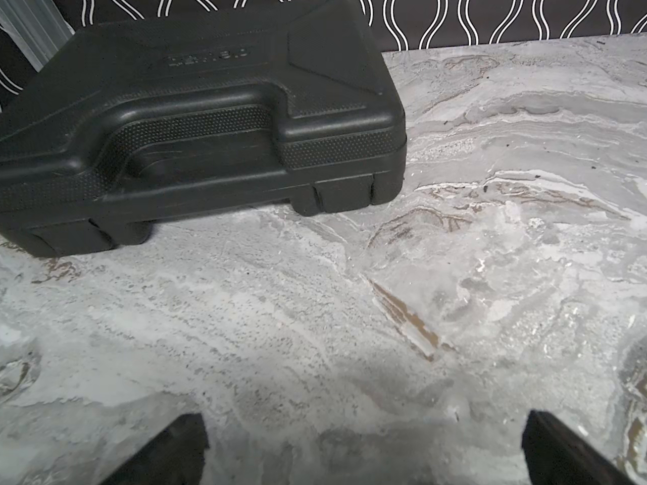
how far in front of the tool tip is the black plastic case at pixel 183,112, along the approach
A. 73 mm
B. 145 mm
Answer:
B
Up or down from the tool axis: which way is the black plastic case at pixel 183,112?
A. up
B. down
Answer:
A
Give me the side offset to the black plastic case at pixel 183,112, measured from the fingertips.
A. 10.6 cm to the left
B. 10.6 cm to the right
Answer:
A
